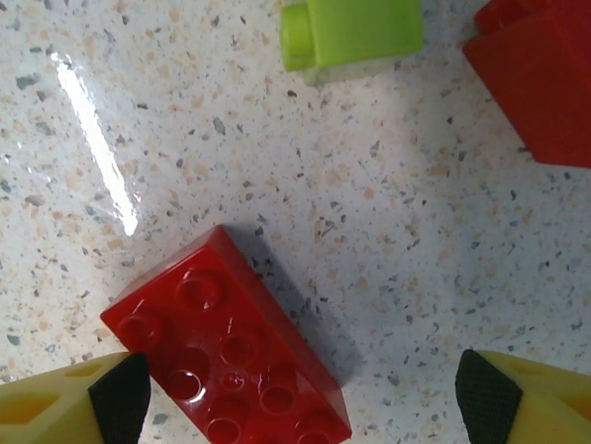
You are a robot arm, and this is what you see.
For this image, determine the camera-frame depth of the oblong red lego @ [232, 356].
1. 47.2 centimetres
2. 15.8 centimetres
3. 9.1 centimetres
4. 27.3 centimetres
3
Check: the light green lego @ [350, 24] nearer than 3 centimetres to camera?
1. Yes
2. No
2
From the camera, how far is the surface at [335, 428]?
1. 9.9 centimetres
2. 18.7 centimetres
1
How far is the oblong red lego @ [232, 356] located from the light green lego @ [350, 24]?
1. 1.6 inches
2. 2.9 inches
2
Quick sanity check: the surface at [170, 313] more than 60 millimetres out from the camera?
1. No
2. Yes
2
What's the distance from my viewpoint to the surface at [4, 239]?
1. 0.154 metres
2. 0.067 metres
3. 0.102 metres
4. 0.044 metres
3
